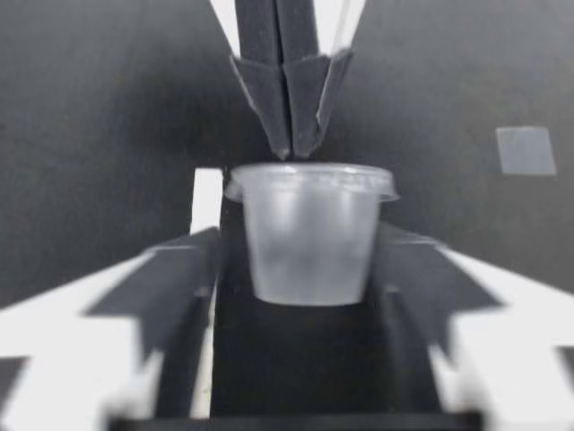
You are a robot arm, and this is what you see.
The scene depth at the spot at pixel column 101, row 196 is 6.7 inches.
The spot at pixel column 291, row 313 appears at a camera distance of 6.4 inches.
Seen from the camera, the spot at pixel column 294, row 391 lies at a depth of 6.1 inches.
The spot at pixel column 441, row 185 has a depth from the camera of 7.1 inches.
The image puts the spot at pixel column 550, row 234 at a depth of 6.9 inches.
